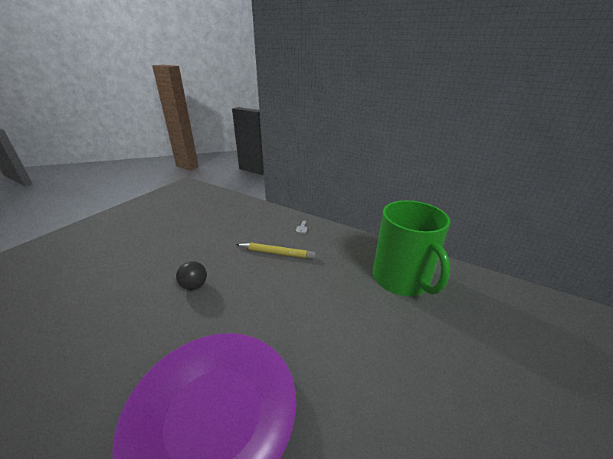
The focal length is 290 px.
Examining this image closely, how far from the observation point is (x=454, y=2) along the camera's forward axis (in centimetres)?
57.3

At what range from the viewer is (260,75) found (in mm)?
868

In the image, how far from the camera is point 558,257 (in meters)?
0.682

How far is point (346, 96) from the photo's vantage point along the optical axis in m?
0.766

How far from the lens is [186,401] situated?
0.282m

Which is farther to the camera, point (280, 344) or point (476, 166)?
point (476, 166)

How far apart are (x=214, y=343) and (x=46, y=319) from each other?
0.748ft

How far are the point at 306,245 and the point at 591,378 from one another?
0.378m

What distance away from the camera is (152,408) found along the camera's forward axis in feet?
0.886

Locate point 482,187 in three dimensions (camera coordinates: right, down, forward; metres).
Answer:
(0.416, -0.099, 0.698)

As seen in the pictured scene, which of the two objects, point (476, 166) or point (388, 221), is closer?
point (388, 221)

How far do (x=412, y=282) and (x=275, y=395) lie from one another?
0.223 metres

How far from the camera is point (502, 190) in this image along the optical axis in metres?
0.679

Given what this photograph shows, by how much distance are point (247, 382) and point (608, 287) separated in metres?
0.817

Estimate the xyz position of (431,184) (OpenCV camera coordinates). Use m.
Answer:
(0.321, -0.115, 0.756)

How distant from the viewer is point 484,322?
37.0cm

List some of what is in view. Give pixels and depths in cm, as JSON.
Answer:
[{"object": "plate", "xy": [210, 404], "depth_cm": 28.0}, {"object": "ball", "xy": [191, 275], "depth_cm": 39.0}, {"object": "mug", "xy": [411, 249], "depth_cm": 36.5}, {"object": "marker", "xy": [279, 250], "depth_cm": 47.4}]

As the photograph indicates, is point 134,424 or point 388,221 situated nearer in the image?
point 134,424
